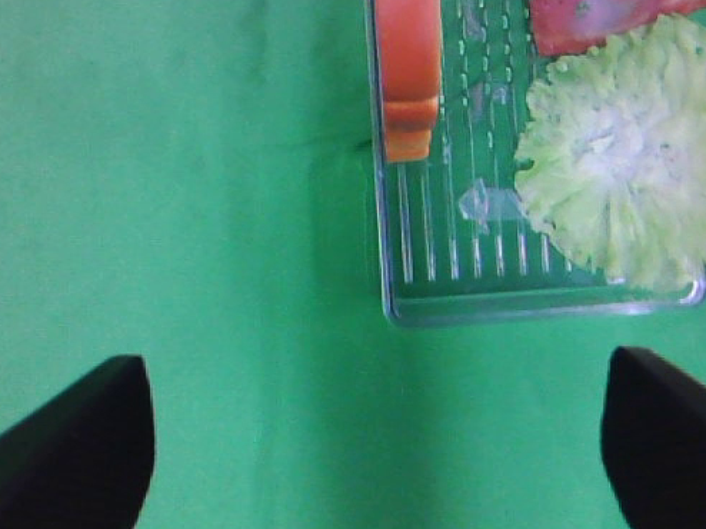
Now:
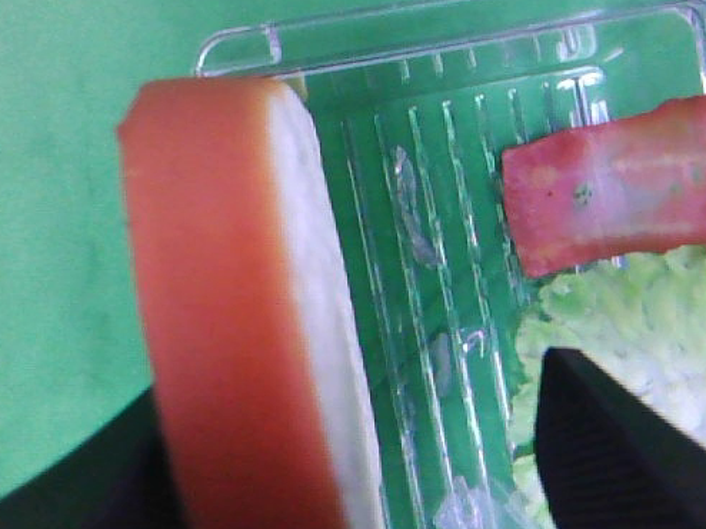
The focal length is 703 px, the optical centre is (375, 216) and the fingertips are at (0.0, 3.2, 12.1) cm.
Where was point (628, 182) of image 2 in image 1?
out of view
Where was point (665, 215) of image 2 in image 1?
[634, 14]
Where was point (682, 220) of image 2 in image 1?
[644, 12]
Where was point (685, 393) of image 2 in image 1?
[635, 128]
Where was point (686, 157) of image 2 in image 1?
out of view
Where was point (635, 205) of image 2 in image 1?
[616, 14]
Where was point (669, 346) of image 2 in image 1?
[627, 97]
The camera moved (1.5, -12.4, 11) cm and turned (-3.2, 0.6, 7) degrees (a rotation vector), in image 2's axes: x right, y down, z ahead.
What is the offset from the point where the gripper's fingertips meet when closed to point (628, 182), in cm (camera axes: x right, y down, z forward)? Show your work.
In image 1: out of view, so can't triangulate
Depth ≈ 22.2 cm
Right of the camera = (x - centre x) · depth / focal length = (628 - 375) · 22.2 / 703 = 8.0 cm
Down from the camera = (y - centre y) · depth / focal length = (182 - 216) · 22.2 / 703 = -1.1 cm
From the fingertips = (right, down, depth) - fingertips = (8.0, -1.1, 22.2) - (0.0, 3.2, 12.1) = (8.0, -4.3, 10.1) cm
Between the fingers? no
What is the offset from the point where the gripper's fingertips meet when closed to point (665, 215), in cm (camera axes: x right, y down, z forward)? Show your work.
In image 1: (634, 14)
Lens distortion: small
With the camera's turn undone = (634, 14) rotated by (3.2, -0.6, -7) degrees = (601, -59)
Disparity in y = -59 - 215 = -274 px
Pixels from centre = -59 - 216 = -275 px
Depth = (focal length · move down - pixels from centre · move ahead) / disparity = (703 · (-12.4) - (-275) · 11) / (-274) = (-8717.2 - (-3025)) / (-274) = -5692.2 / (-274) = 20.8 cm
Right of the camera = (x - centre x) · depth / focal length = (665 - 375) · 20.8 / 703 = 8.6 cm
Down from the camera = (y - centre y) · depth / focal length = (215 - 216) · 20.8 / 703 = 0.0 cm
From the fingertips = (right, down, depth) - fingertips = (8.6, 0.0, 20.8) - (0.0, 3.2, 12.1) = (8.6, -3.2, 8.7) cm
Between the fingers? no
